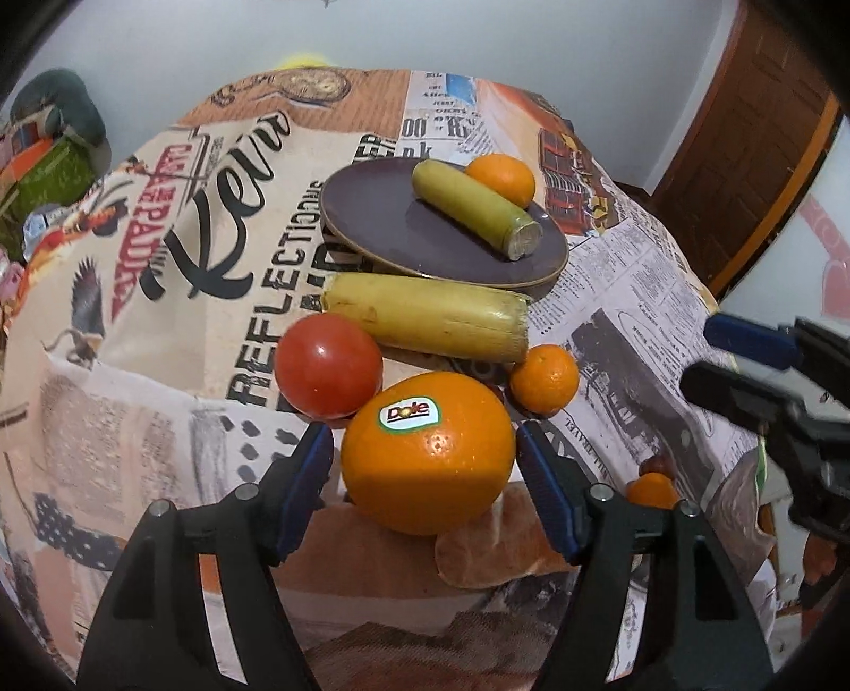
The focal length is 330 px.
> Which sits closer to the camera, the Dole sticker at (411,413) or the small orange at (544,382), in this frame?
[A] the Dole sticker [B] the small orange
[A]
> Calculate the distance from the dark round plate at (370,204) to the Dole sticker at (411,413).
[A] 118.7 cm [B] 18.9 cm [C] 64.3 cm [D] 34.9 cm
[B]
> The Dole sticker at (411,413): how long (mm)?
19 mm
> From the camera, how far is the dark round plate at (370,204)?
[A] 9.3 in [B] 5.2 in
[A]
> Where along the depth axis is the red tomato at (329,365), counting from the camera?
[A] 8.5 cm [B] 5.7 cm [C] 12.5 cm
[C]
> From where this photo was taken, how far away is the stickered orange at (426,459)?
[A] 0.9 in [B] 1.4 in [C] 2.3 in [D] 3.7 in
[D]
